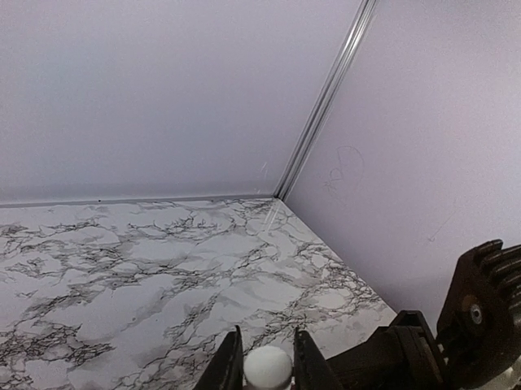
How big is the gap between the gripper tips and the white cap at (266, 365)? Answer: 18 millimetres
